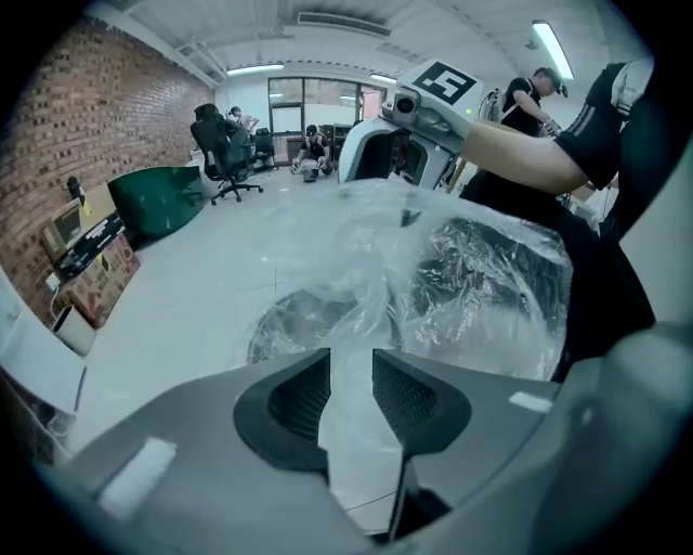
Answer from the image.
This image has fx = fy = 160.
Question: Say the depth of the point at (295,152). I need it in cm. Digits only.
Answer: 302.0

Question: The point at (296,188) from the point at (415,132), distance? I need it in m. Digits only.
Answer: 2.267

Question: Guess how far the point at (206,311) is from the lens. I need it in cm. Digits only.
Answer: 55.7

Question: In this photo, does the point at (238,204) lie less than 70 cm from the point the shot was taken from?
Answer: nope

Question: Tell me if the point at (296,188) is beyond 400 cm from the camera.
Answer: nope

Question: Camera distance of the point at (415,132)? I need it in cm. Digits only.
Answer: 13.6

